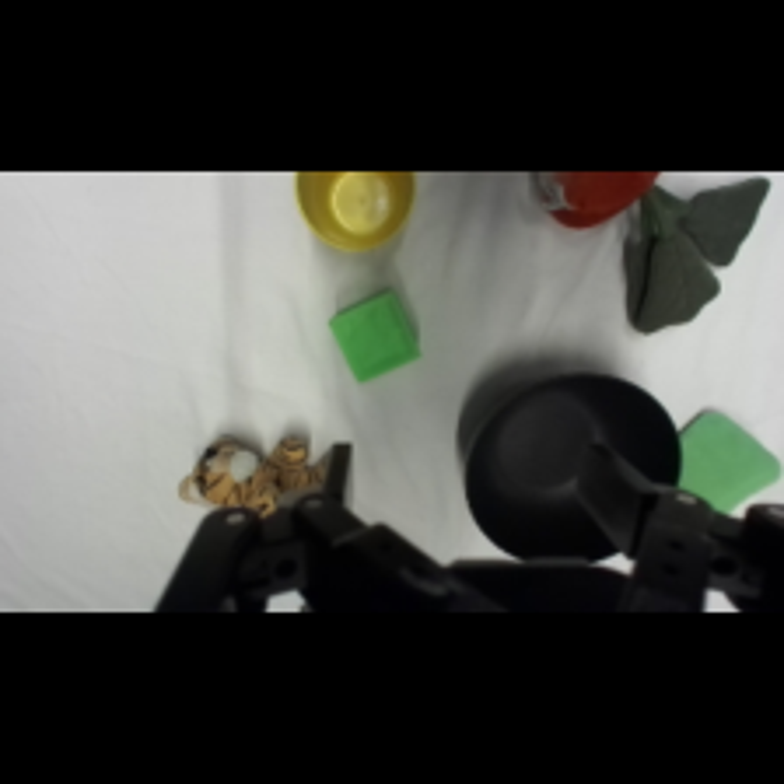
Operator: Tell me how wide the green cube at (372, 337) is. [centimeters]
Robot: about 5.7 centimeters
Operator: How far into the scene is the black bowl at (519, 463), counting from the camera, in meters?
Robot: about 0.405 meters
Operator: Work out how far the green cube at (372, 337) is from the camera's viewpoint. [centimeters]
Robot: about 32.9 centimeters
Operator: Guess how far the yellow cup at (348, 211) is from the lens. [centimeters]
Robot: about 34.9 centimeters
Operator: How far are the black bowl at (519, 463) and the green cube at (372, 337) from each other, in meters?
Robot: about 0.192 meters
